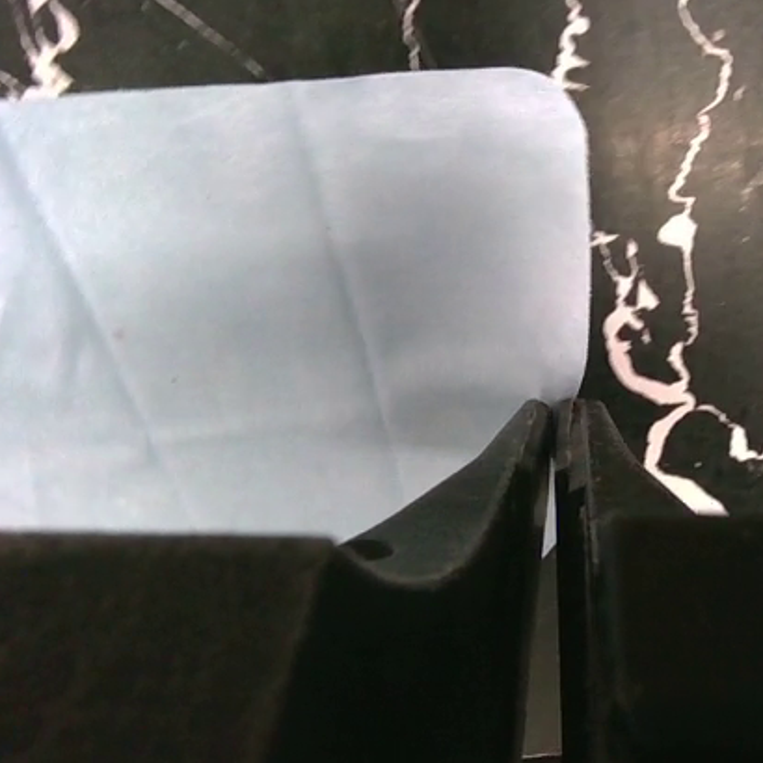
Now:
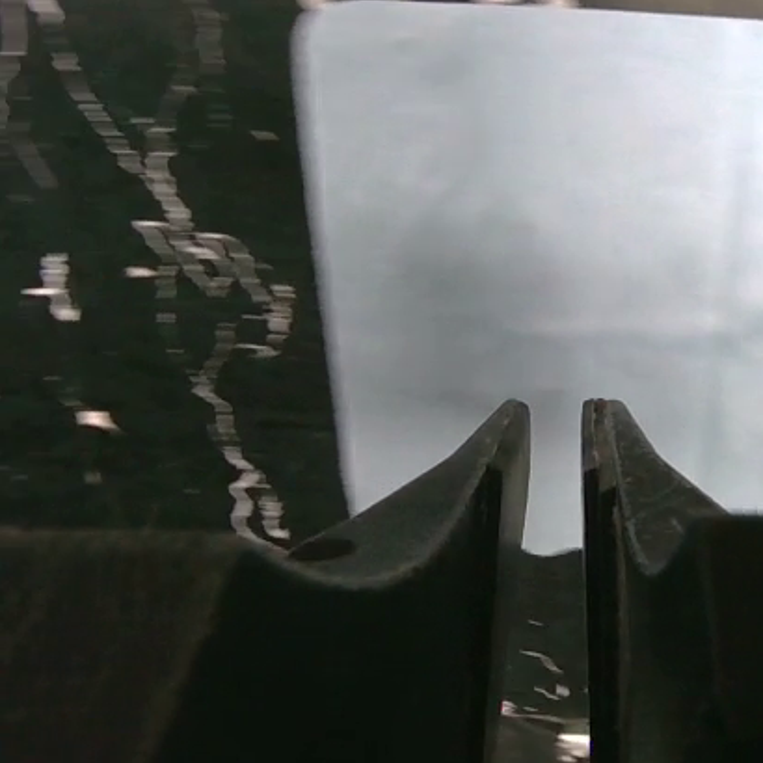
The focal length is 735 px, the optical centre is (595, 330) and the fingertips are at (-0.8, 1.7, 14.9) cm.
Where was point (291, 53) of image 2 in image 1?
out of view
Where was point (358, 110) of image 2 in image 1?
out of view
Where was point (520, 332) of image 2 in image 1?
[159, 441]
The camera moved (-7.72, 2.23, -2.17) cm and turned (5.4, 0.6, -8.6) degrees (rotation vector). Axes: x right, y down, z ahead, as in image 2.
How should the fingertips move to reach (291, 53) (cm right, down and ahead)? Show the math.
In image 1: out of view, so can't triangulate
Estimated depth ≈ 14.5 cm
Right of the camera = (x - centre x) × depth / focal length = (291 - 595) × 14.5 / 735 = -6.0 cm
Down from the camera = (y - centre y) × depth / focal length = (53 - 330) × 14.5 / 735 = -5.5 cm
Offset = (right, down, depth) - fingertips = (-6.0, -5.5, 14.5) - (-0.8, 1.7, 14.9) = (-5.2, -7.2, -0.4) cm
Between the fingers? no
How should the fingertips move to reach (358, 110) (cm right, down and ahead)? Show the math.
In image 1: out of view, so can't triangulate
Estimated depth ≈ 15.0 cm
Right of the camera = (x - centre x) × depth / focal length = (358 - 595) × 15.0 / 735 = -4.8 cm
Down from the camera = (y - centre y) × depth / focal length = (110 - 330) × 15.0 / 735 = -4.5 cm
Offset = (right, down, depth) - fingertips = (-4.8, -4.5, 15.0) - (-0.8, 1.7, 14.9) = (-4.0, -6.2, 0.1) cm
Between the fingers? no
